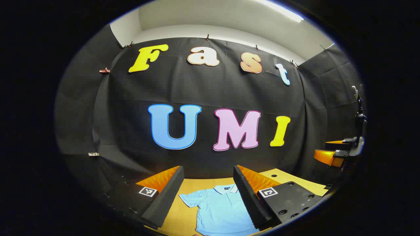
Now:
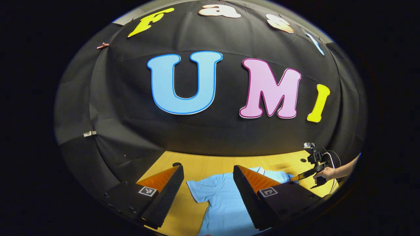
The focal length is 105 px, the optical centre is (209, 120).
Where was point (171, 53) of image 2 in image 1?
[166, 104]
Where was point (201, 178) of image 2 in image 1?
[189, 192]
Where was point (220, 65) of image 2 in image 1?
[199, 114]
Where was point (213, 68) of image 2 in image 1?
[194, 118]
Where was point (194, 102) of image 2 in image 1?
[182, 142]
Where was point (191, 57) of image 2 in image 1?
[180, 109]
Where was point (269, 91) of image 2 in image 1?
[234, 131]
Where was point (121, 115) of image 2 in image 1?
[121, 143]
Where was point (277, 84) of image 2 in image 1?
[240, 125]
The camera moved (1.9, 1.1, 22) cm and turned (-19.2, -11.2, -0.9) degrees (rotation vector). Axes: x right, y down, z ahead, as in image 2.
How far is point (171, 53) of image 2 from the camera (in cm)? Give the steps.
Match in image 1: (166, 104)
Lens distortion: too large to triangulate
Depth by eye ≈ 34.0 cm
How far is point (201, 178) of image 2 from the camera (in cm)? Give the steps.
Match in image 1: (189, 192)
Lens distortion: too large to triangulate
Depth by eye ≈ 43.8 cm
